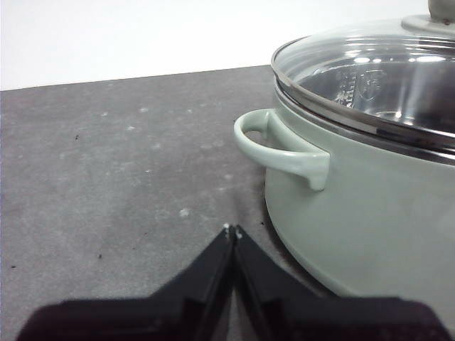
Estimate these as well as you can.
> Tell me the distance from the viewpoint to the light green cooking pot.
6.4 inches
